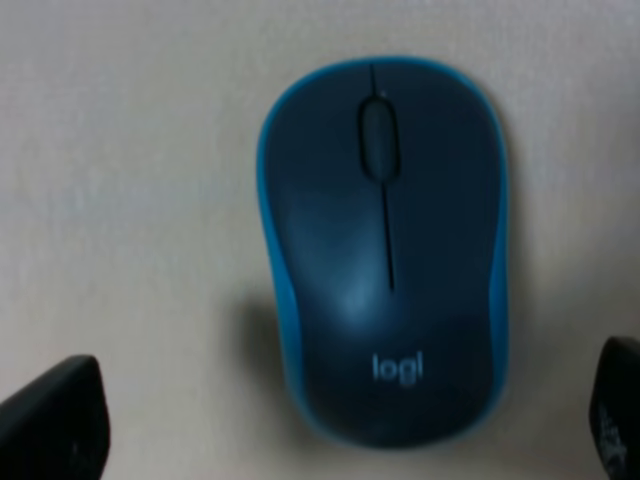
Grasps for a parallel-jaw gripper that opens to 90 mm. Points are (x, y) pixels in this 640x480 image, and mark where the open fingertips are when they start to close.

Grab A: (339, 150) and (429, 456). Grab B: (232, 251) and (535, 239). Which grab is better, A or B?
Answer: B

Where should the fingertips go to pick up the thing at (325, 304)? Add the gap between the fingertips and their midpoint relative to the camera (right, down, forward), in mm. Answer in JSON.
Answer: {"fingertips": [[225, 242], [538, 242]], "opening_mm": 82, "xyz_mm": [16, 2, 159]}

